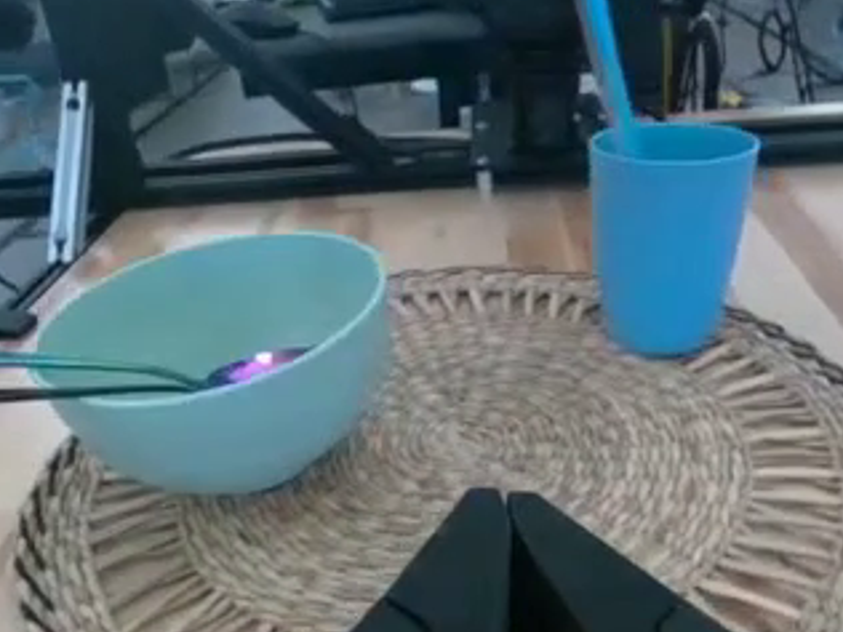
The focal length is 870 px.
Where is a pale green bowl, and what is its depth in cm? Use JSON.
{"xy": [236, 297], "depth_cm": 43.0}
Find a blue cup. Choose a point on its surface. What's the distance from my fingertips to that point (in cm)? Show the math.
Where the fingertips would meet: pixel (510, 524), depth ≈ 10.9 cm
Blue cup: pixel (673, 190), depth ≈ 39.2 cm
Forward = object depth - fingertip depth = 39.2 - 10.9 = 28.3 cm
Right of the fingertips ≈ 10.2 cm
Down from the fingertips ≈ -10.3 cm
Total distance = sqrt(forward^2 + right^2 + down^2) = sqrt(28.3^2 + 10.2^2 + (-10.3)^2) = 31.8 cm
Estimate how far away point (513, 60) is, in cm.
67.5
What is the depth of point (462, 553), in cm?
8.4
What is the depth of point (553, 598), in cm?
7.8
